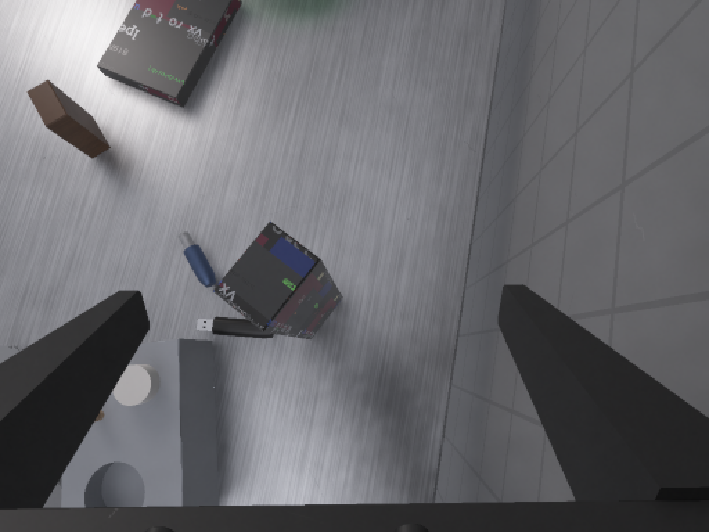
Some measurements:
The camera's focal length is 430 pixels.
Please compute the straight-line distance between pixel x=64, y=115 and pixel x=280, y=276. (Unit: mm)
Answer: 229mm
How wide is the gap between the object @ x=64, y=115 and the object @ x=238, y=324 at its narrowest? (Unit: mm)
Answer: 158mm
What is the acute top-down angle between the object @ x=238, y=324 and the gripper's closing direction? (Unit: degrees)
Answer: 5 degrees
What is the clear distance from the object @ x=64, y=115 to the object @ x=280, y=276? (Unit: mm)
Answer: 191mm
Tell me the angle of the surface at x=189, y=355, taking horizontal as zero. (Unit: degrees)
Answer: 90 degrees
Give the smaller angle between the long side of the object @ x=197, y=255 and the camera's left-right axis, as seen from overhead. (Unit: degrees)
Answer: 58 degrees
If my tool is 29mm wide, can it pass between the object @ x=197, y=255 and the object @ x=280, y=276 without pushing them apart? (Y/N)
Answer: Y
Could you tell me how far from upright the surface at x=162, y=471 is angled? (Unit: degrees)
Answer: 90 degrees
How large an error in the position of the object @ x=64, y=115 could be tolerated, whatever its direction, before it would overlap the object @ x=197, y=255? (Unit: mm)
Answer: 97mm
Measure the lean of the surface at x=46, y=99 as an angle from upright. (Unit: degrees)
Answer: 90 degrees
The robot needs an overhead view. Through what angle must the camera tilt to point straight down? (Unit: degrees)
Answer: 11 degrees
